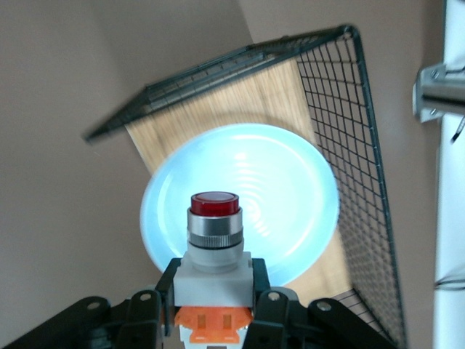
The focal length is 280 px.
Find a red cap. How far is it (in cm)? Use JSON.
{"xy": [208, 203], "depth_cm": 12.8}
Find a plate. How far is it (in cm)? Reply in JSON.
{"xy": [281, 178], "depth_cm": 26.9}
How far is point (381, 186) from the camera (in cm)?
18.7
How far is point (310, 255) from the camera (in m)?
0.297
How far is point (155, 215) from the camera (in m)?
0.257
